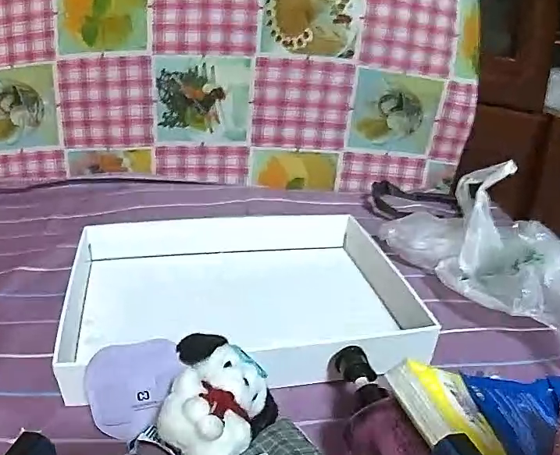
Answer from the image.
Which is nearest the camera out of the spot at (69, 30) and the spot at (105, 402)? Return JSON.
Answer:
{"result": "spot at (105, 402)"}
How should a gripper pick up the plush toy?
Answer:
Grip it gently around its soft body and lift it straight up.
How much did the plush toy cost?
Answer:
The photo can't show its price.
How far from the camera would you say the spot at (278, 17) is? (in millimeters) No need to be exact. Return JSON.
Answer:
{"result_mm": 528}
nearer the camera? the white box at (411, 309) or the spot at (278, 261)
Return JSON.
Answer:
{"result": "white box at (411, 309)"}
Depth-wise, the spot at (408, 265) or the spot at (262, 193): which comes first? Return JSON.
Answer:
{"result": "spot at (408, 265)"}
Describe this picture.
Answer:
An empty, shallow white box sits on a purple striped cloth, with a black and white plush dog, a light purple item and other things in front of it, a plastic bag to the right and a pink checked cloth with food pictures behind.
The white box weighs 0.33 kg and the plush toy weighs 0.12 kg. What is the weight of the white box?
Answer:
0.33 kg
